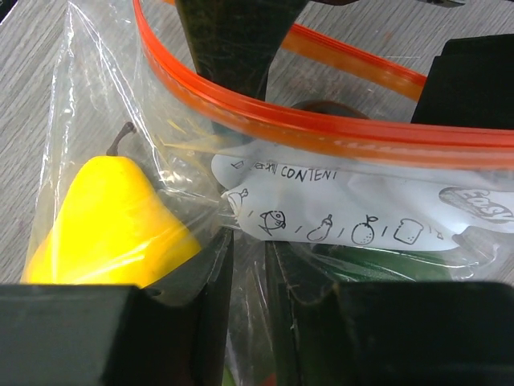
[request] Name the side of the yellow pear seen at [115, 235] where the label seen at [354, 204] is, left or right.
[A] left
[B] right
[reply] B
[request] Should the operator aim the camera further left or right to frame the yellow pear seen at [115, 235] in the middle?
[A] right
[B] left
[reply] B
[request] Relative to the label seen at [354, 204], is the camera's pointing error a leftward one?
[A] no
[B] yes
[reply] B
